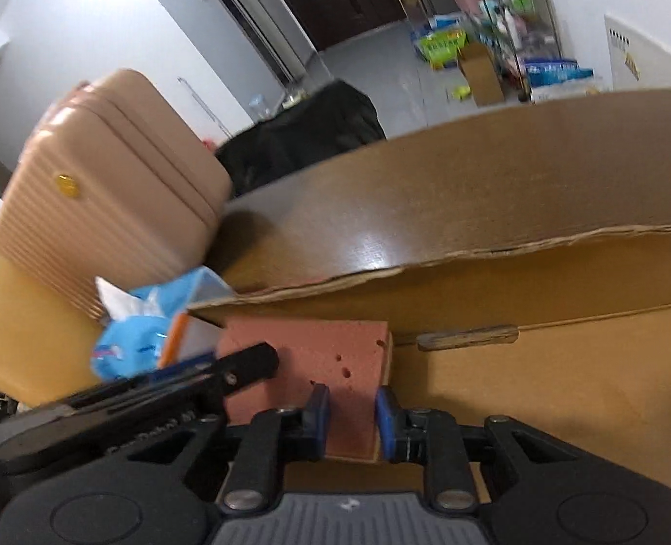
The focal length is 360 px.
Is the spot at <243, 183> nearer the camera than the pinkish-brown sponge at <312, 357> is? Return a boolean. false
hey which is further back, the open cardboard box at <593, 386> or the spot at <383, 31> the spot at <383, 31>
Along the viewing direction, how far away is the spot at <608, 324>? about 5.8 inches
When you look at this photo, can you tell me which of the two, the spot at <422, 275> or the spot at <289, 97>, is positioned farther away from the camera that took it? the spot at <289, 97>
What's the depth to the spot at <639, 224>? about 6.6 inches
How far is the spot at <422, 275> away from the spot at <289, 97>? about 121.1 inches
